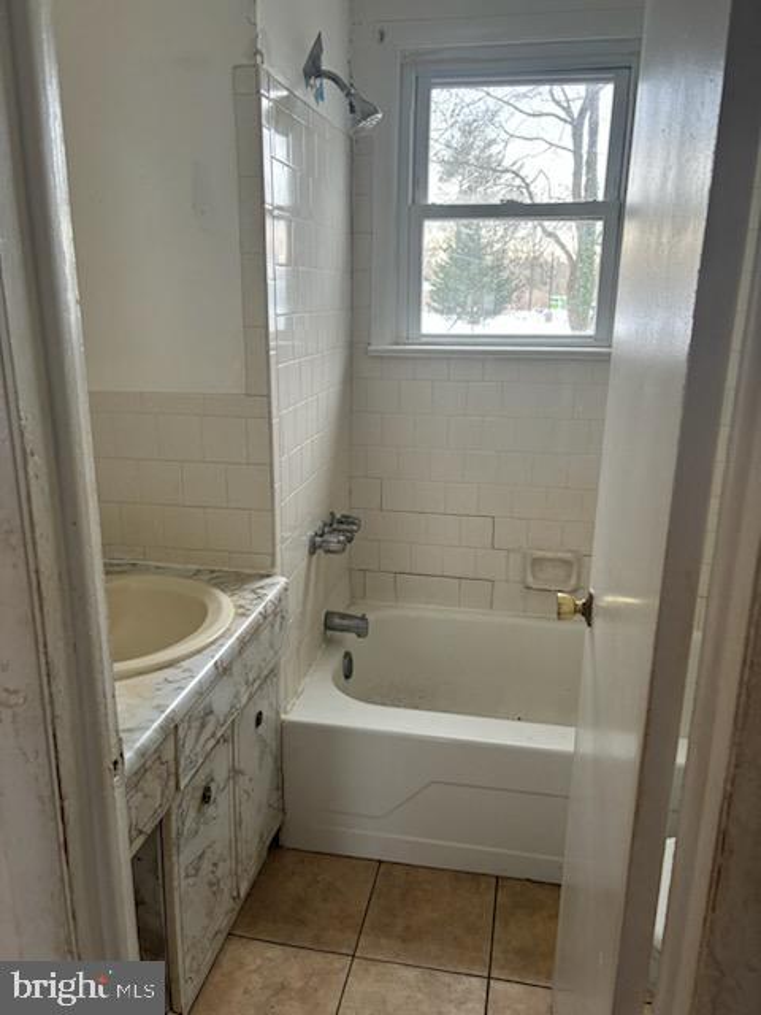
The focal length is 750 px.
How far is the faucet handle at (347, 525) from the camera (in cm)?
233.0
